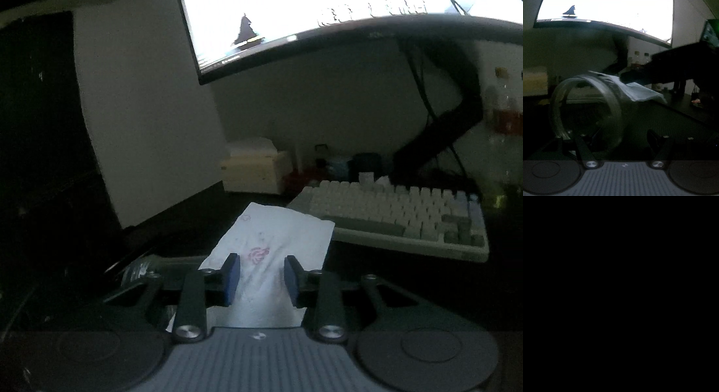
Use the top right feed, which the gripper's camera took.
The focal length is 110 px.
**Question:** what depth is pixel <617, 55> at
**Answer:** ~73.0 centimetres

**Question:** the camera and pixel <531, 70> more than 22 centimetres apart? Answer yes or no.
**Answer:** Yes

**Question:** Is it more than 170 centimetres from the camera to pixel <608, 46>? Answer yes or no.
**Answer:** No

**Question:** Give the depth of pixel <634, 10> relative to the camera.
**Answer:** ~45.0 centimetres

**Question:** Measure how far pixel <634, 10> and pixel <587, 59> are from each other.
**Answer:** ~41.0 centimetres

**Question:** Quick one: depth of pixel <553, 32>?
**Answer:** ~54.0 centimetres

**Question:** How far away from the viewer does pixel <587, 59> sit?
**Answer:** ~66.6 centimetres

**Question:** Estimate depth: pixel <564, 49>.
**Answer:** ~59.7 centimetres

